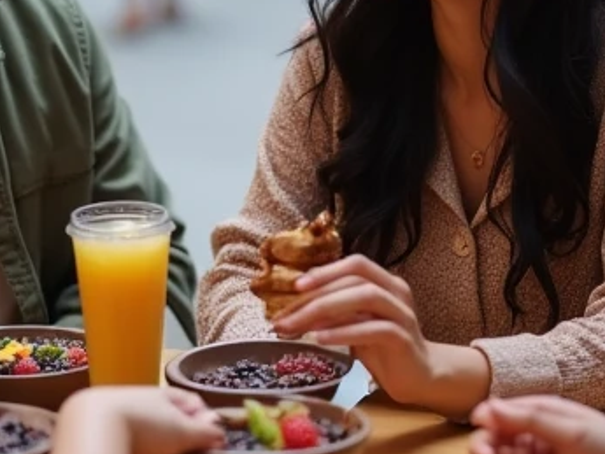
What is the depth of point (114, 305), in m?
2.521
